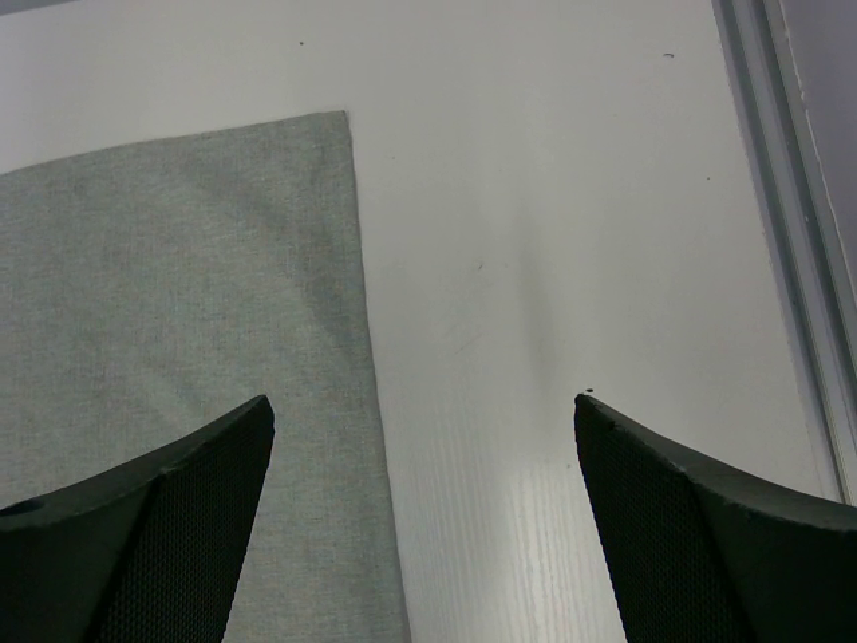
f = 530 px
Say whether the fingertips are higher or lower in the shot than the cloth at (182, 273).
lower
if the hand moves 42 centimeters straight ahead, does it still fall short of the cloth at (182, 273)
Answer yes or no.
no
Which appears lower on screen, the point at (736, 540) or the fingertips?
the point at (736, 540)
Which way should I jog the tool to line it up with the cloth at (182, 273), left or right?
left
